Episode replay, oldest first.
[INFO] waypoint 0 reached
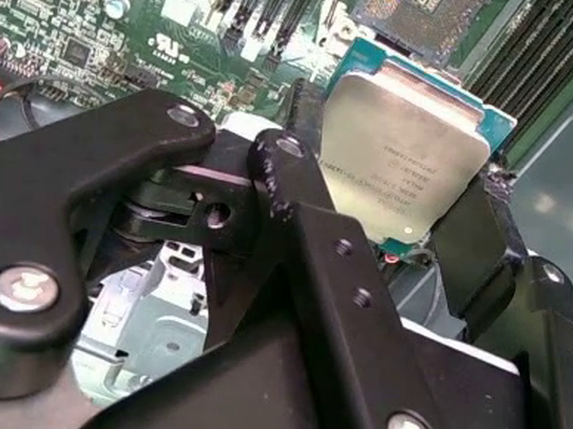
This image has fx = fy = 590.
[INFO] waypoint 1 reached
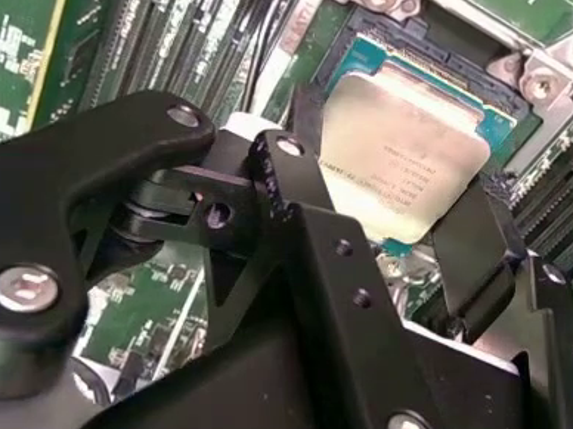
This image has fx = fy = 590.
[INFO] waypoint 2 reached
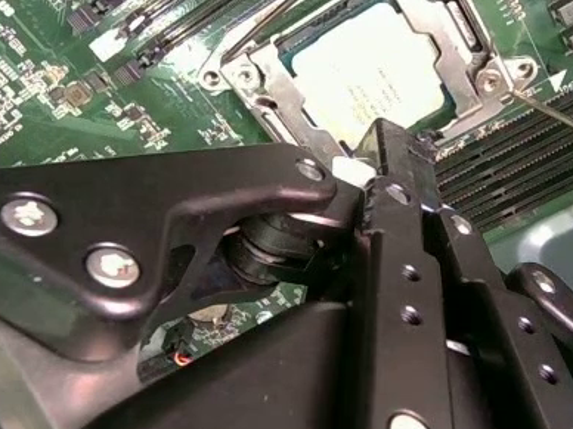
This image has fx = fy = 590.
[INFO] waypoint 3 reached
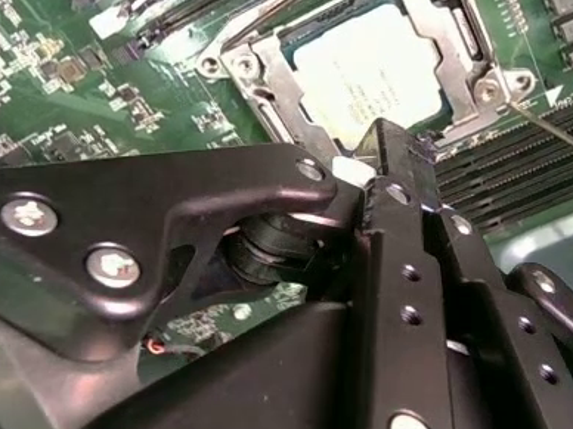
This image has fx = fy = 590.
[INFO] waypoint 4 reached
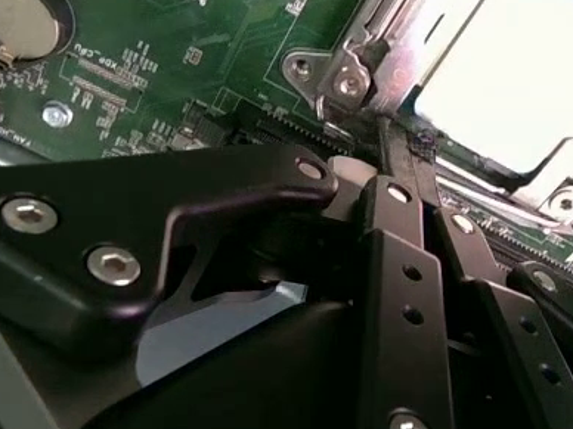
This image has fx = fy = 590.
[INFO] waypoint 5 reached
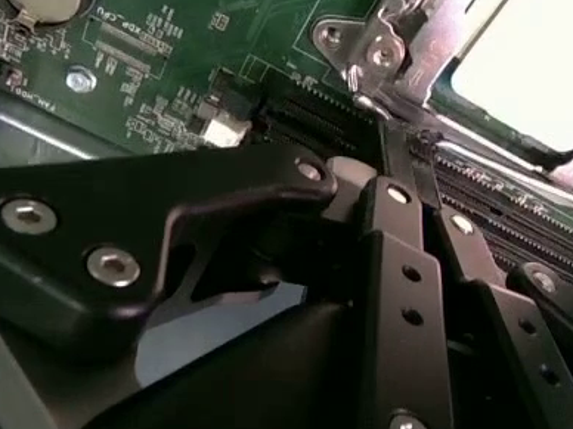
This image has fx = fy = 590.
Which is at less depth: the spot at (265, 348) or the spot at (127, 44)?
The spot at (265, 348) is closer to the camera.
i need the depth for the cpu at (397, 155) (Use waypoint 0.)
I'd say 14.3 cm.
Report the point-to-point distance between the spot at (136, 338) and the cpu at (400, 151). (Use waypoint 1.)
About 13.1 cm.
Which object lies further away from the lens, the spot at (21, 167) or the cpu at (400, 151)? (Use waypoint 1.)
My answer is the cpu at (400, 151).
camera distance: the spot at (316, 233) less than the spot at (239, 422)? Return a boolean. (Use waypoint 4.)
False
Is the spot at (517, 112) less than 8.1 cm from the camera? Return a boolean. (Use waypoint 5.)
False
